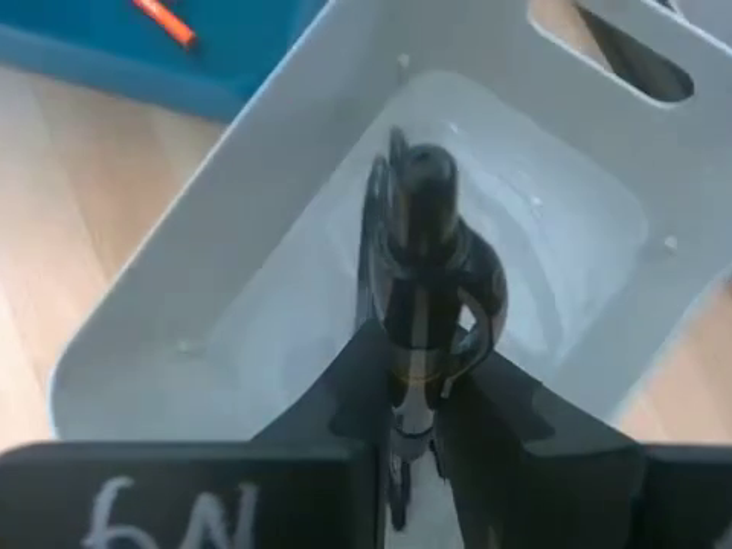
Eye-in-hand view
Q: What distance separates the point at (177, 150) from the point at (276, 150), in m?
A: 0.085 metres
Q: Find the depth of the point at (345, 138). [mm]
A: 202 millimetres
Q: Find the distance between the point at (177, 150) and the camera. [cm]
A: 22.5 centimetres
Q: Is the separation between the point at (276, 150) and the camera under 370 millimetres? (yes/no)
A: yes
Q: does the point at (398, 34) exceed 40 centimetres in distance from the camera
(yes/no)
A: no
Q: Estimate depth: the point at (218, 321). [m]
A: 0.212 metres
